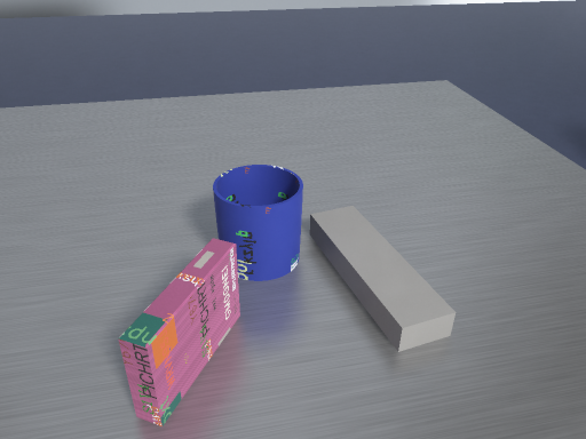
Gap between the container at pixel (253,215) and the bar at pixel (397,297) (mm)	14
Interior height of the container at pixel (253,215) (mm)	46
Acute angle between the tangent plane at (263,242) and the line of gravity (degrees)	2
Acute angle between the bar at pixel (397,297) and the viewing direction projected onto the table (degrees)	22
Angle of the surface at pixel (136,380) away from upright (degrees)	0
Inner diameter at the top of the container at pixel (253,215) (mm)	49
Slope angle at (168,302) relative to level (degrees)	0
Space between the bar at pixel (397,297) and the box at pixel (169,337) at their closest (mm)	68
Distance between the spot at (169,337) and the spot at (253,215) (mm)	93
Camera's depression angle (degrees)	32
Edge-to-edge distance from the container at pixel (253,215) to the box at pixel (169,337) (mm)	29
